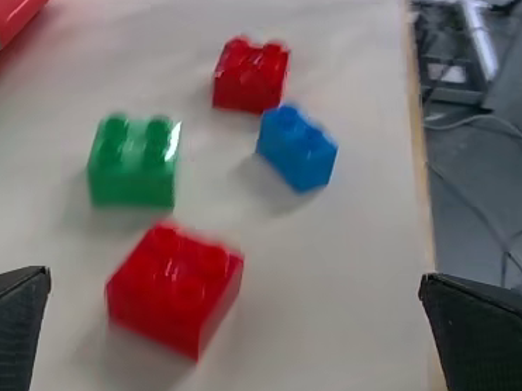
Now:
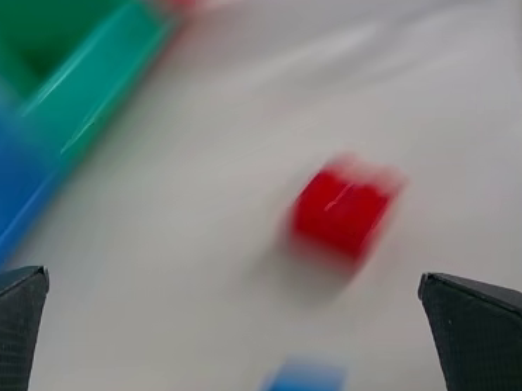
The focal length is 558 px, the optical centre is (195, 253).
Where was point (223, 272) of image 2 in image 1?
hidden
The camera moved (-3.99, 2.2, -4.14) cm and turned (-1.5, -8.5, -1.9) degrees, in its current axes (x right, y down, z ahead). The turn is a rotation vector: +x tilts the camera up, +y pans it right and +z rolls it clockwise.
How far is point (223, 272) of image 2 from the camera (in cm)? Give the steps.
Match in image 1: hidden, so can't triangulate
Depth by eye ≈ 22.1 cm
